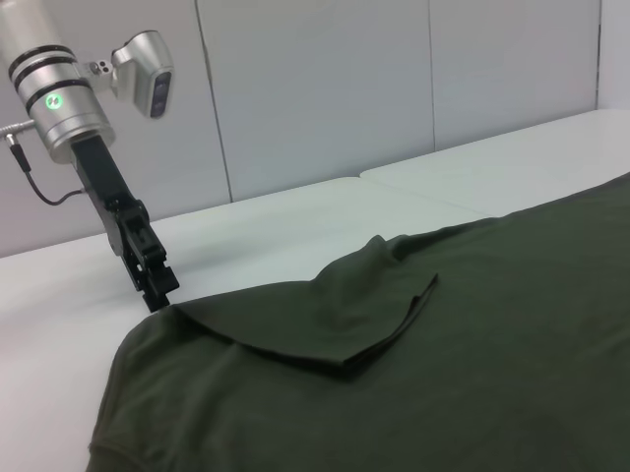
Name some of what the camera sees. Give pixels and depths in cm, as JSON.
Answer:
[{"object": "shirt", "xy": [394, 373], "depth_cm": 41.5}, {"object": "pale panelled wall", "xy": [394, 88], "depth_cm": 101.7}]

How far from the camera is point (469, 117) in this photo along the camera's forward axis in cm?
110.8

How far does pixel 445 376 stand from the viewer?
0.40 m

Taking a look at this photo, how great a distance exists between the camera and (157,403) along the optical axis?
41.2 cm

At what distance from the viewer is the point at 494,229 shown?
0.66 m

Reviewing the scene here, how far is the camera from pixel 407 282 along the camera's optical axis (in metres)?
0.55

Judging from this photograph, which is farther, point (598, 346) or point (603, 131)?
point (603, 131)

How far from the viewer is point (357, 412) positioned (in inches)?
14.91

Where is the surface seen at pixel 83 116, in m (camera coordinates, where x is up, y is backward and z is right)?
(0.112, -0.551, -0.217)

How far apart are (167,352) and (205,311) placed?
0.203 feet

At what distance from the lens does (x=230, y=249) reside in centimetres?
72.1

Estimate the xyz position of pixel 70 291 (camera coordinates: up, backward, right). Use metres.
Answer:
(-0.058, -0.662, -0.275)

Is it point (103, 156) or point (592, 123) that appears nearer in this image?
point (103, 156)

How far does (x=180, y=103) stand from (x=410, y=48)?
1.324 ft

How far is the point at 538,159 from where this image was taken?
3.056 feet

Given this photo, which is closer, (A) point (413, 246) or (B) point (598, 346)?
(B) point (598, 346)

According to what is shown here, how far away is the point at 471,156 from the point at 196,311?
2.091 ft

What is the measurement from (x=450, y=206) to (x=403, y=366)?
389 millimetres
